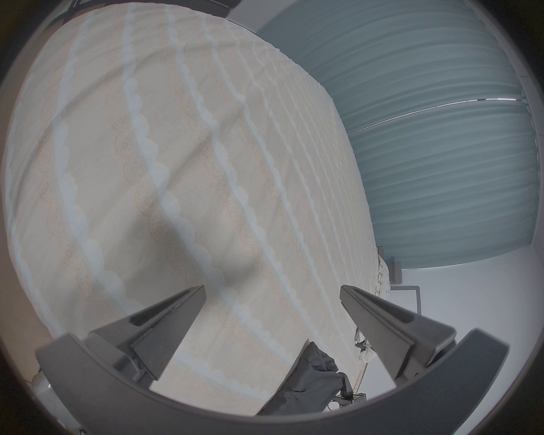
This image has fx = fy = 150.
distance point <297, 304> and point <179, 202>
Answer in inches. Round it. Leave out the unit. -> 9
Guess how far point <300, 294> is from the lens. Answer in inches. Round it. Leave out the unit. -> 9
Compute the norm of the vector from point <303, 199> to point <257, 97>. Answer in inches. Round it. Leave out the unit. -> 8
